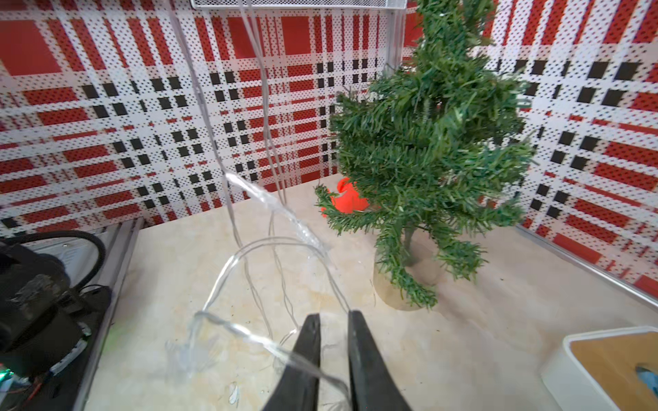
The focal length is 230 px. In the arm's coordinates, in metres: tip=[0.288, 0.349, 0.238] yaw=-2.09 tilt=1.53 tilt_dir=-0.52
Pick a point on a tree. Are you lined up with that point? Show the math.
Tree: at (426, 159)
Going straight down, the gripper lands: below the picture
Gap right in the picture: about 0.089 m
Gap up in the picture: about 0.150 m
Picture right, in the arm's axes = (cos(yaw), sin(yaw)) = (cos(-2.09), sin(-2.09)) = (-0.496, -0.868)
Picture up, in the arm's axes = (-sin(yaw), cos(yaw)) = (0.868, -0.496)
Move = gap right * picture right + gap up * picture up = 0.089 * (-0.496, -0.868) + 0.150 * (0.868, -0.496) = (0.086, -0.152) m
Goal = tip + move = (0.288, 0.349) + (0.086, -0.152) = (0.374, 0.197) m
Length of the move = sqrt(0.086^2 + (-0.152)^2) = 0.175 m
Lined up (within 0.02 m)? 0.175 >= 0.02, so no
